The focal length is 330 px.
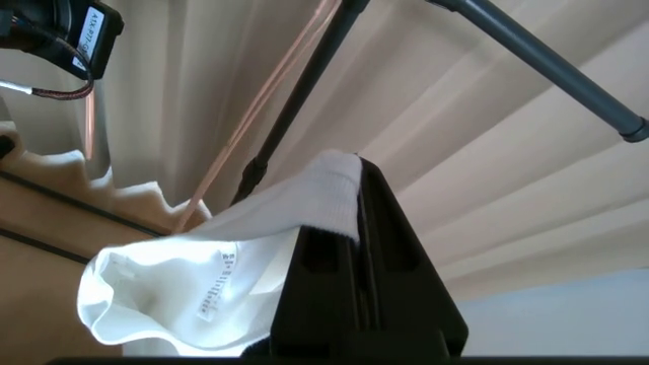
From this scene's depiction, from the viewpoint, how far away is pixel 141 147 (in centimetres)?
99.4

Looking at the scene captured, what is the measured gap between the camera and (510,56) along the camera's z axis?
51.6 cm

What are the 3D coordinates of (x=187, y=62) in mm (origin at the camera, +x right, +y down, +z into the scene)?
(-273, -241, 655)

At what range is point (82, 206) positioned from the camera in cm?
112.5

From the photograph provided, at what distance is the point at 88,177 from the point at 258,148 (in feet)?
2.507

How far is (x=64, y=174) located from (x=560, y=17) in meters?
1.442

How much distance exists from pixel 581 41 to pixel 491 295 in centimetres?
97.7

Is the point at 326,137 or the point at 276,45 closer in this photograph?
the point at 276,45

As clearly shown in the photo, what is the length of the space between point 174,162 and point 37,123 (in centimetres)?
45.2

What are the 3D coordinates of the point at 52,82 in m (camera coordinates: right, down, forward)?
(-0.728, -0.270, 0.871)

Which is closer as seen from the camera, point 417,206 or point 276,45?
point 276,45

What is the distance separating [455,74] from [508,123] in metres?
0.147

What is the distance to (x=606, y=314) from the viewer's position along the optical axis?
2.835ft

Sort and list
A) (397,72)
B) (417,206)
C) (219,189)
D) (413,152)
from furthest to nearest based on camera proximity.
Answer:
(219,189), (417,206), (413,152), (397,72)

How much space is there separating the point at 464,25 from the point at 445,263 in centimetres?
85.9

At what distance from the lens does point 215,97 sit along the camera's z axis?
78.3 centimetres

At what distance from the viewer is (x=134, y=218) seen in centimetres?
118.7

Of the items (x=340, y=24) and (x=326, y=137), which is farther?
(x=326, y=137)

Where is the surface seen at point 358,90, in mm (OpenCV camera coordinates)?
(70, -186, 663)

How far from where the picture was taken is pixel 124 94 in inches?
30.90

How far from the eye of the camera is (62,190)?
1125mm

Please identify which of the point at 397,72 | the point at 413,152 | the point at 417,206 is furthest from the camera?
the point at 417,206

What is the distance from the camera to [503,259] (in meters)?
1.026
